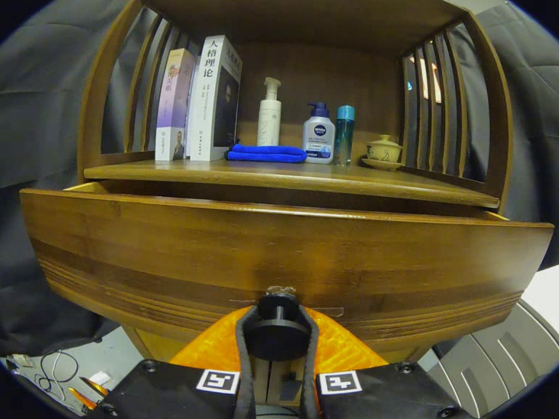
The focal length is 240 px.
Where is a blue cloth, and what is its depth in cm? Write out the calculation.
Location: (257, 153)
Edges: (227, 151), (306, 155)
Apparent span = sqrt((306 - 227)^2 + (155 - 151)^2) = 79 px
True span ≈ 13.4 cm
Depth = focal length * true span / apparent span = 240 * 13.4 / 79 = 40.7 cm
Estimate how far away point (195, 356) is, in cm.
8.3
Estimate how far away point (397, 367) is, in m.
0.06
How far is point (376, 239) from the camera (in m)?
0.13
